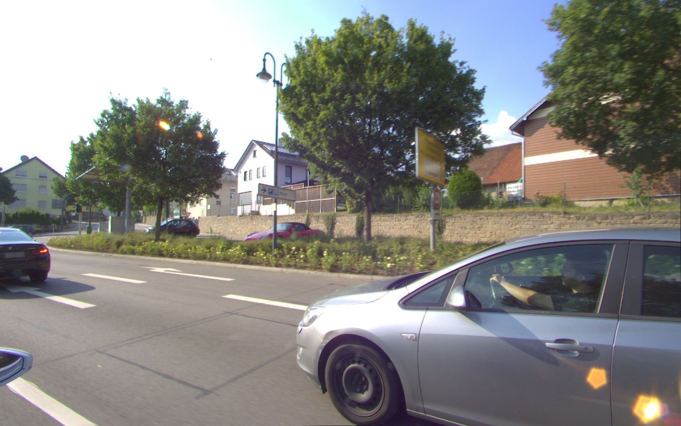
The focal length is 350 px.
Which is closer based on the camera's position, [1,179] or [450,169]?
[450,169]

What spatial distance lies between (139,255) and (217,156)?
6.34 meters

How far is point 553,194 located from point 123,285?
67.5 feet

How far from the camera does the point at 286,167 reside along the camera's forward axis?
148ft

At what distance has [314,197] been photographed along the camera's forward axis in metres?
33.4

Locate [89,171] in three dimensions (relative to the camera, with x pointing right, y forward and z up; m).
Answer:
(-14.90, 20.67, 2.72)

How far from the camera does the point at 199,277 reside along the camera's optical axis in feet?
31.7

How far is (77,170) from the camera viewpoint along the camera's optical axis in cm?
2378

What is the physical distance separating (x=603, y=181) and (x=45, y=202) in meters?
85.0

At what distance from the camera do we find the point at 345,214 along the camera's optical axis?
28.5 m

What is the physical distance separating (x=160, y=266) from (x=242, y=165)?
4070 cm

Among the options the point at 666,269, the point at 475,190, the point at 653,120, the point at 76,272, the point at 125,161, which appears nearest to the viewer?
the point at 666,269

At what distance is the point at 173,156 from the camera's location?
18645mm

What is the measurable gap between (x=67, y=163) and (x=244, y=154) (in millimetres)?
26883

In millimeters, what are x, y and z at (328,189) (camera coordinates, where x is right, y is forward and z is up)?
(-975, 27749, 2269)

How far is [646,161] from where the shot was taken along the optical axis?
28.8 feet

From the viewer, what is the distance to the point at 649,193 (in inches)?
646

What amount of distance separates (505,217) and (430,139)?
9.61 m

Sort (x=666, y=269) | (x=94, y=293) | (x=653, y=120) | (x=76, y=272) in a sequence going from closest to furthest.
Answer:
1. (x=666, y=269)
2. (x=94, y=293)
3. (x=653, y=120)
4. (x=76, y=272)

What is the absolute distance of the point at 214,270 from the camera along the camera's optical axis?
11.1 m

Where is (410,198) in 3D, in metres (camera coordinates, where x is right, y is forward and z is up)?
(4.75, 23.78, 1.35)

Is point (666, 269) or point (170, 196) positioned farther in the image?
point (170, 196)

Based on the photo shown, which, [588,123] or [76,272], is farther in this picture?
[76,272]
